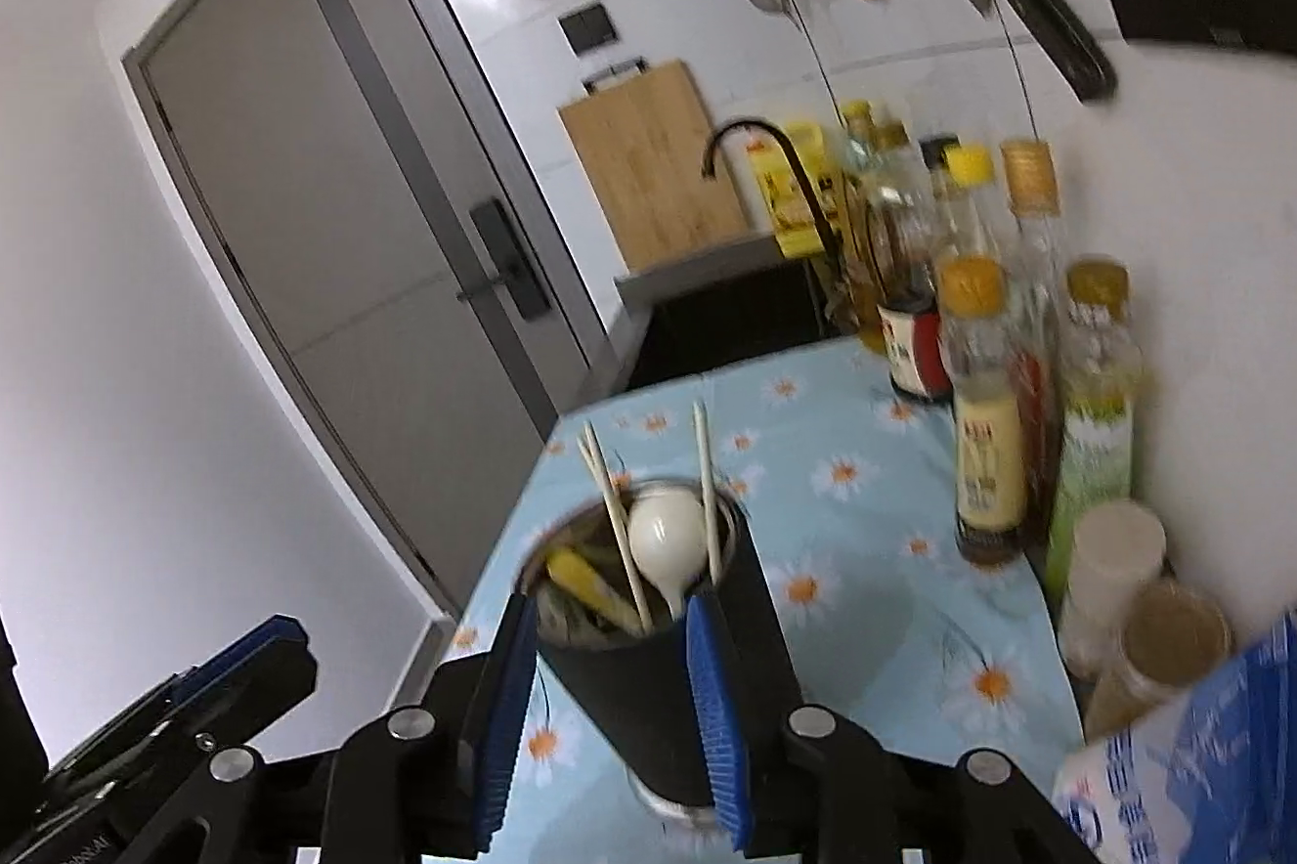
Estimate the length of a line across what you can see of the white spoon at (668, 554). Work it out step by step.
Real span ≈ 3.6 cm
Edge pixels: (633, 557), (707, 551)
Apparent span = √((707 - 633)² + (557 - 551)²) = 74 px
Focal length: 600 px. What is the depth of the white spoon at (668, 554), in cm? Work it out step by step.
Distance from the camera = focal length · real span / apparent span = 600 · 3.6 / 74 = 29.2 cm
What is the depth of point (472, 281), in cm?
127.0
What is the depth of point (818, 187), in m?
0.928
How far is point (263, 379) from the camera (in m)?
1.513
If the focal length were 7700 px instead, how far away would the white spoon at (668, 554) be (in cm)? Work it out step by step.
Distance from the camera = focal length · real span / apparent span = 7700 · 3.6 / 74 = 374.6 cm
